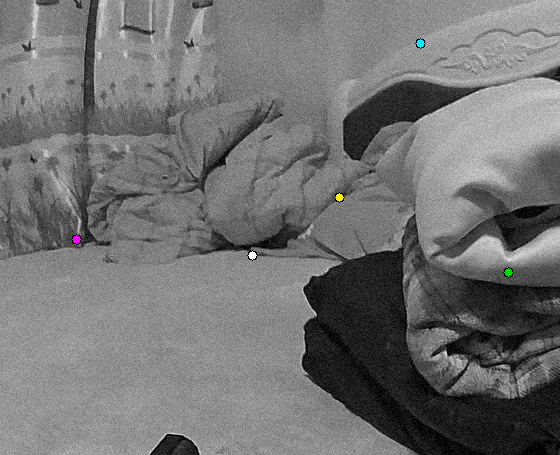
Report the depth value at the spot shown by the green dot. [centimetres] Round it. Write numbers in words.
sixteen centimetres
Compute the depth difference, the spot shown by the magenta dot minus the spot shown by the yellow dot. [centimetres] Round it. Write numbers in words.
twenty-nine centimetres
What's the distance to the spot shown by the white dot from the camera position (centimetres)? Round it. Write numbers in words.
ninety-eight centimetres
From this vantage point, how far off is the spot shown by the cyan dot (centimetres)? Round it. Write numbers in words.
one hundred twenty-one centimetres
